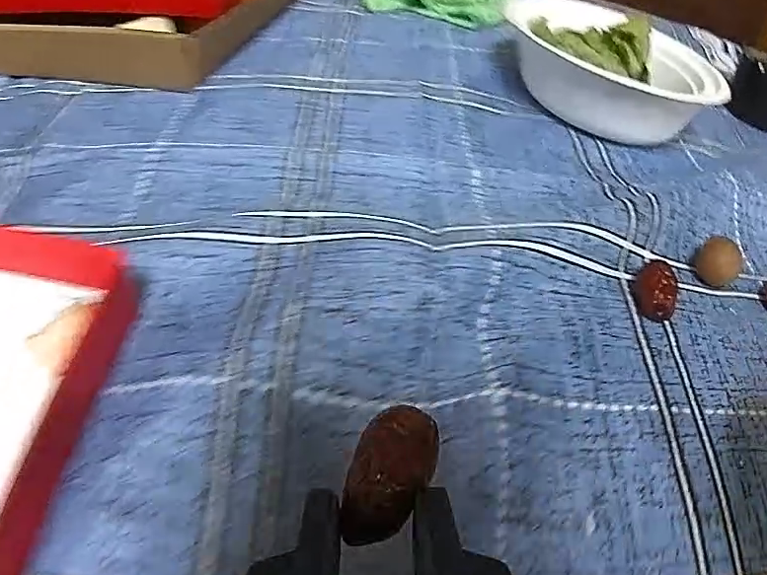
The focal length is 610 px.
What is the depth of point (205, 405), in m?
0.19
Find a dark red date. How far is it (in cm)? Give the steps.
Position in the image: (389, 470)
Edges: (362, 545), (416, 407)
Span in the image = sqrt((416 - 362)^2 + (545 - 407)^2) = 148 px
Real span ≈ 3.2 cm
Depth = focal length * real span / span in the image = 610 * 3.2 / 148 = 13.2 cm
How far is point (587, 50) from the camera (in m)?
0.31
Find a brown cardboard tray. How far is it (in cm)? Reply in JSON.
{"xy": [103, 59], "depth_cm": 31.9}
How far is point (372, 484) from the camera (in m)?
0.12
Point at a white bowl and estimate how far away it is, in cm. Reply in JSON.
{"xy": [603, 106], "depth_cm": 30.5}
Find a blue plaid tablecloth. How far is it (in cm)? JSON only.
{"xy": [358, 169], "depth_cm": 28.1}
